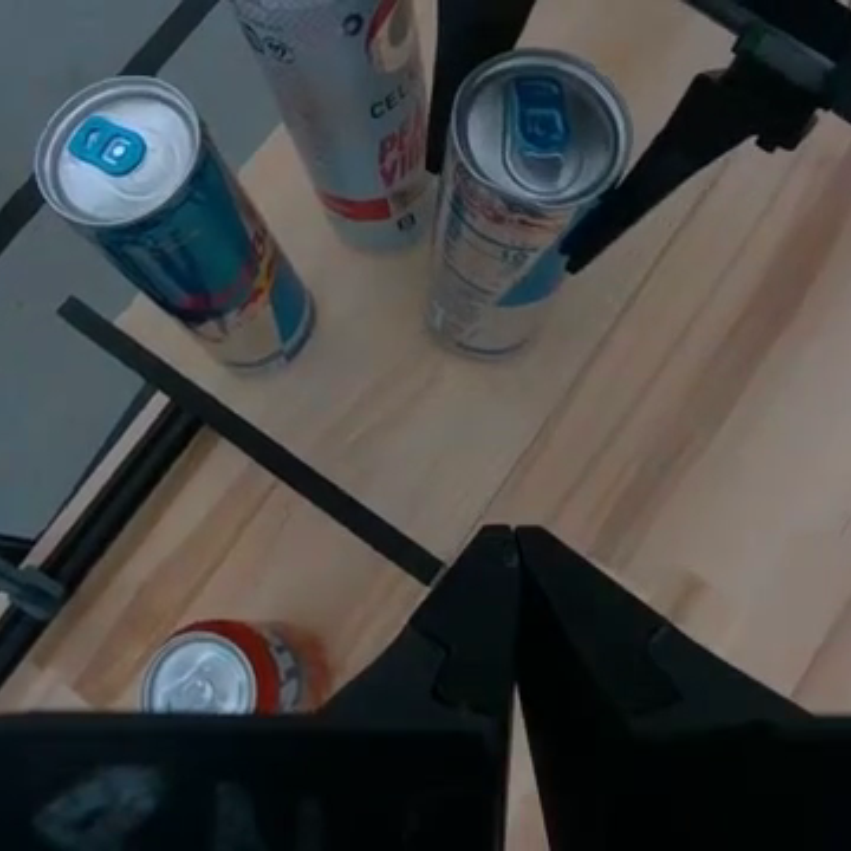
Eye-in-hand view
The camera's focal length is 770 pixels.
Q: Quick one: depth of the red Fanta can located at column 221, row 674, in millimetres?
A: 339mm
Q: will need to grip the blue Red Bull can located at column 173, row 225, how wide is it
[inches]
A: 2.0in
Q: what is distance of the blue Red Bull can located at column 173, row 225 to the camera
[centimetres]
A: 23.1cm
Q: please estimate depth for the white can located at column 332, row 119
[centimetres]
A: 26.8cm
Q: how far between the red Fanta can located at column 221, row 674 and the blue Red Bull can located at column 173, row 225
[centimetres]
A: 20.3cm
